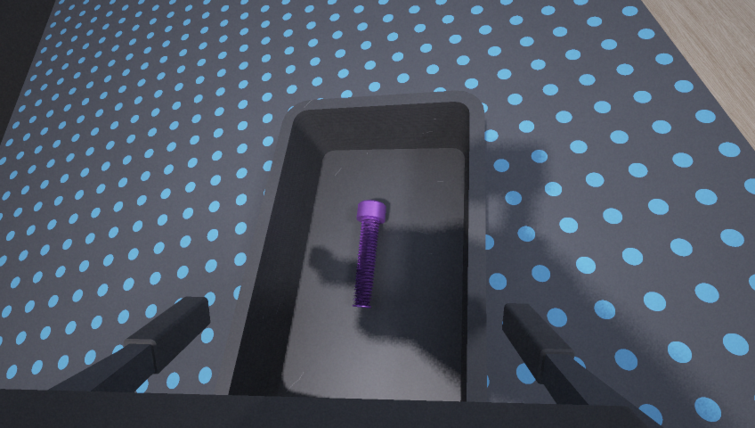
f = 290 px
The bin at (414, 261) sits 3.3 in from the gripper's fingertips.
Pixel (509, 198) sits 5.2 in from the gripper's fingertips.
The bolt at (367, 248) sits 2.9 in from the gripper's fingertips.
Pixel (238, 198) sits 6.7 in from the gripper's fingertips.
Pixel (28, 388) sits 11.3 in from the gripper's fingertips.
